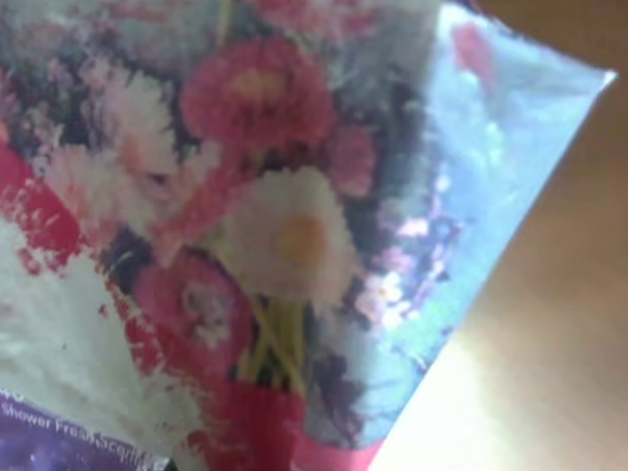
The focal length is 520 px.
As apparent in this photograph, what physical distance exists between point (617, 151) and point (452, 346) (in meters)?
0.145

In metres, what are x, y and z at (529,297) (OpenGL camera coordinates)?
(0.123, -0.036, -0.317)

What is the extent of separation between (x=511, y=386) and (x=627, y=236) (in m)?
0.113

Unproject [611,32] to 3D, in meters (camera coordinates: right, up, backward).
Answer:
(0.157, 0.108, -0.297)

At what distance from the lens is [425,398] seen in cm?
30.7

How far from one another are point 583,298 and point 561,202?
65mm

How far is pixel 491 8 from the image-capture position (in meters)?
0.268

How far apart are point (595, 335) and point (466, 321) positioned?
96 millimetres

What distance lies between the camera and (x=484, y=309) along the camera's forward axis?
0.308 metres

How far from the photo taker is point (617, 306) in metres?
0.344

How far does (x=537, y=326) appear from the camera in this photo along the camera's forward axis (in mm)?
324

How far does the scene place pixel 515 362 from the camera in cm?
32.5

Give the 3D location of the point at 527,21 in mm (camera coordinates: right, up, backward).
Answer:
(107, 108, -276)

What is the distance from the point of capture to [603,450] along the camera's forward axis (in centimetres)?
36.9

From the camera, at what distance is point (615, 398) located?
362mm

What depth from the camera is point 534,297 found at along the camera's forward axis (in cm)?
31.8
